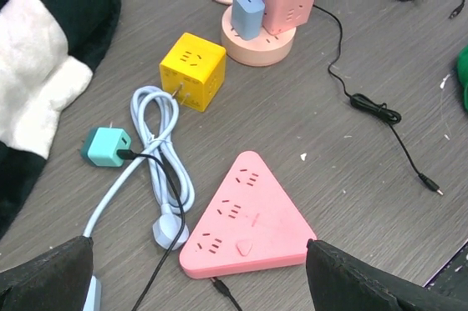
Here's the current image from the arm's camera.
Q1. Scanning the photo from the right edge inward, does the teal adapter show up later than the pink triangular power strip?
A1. yes

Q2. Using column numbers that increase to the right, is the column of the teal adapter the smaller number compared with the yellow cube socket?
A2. yes

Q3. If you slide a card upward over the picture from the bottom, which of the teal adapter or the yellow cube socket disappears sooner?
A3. the teal adapter

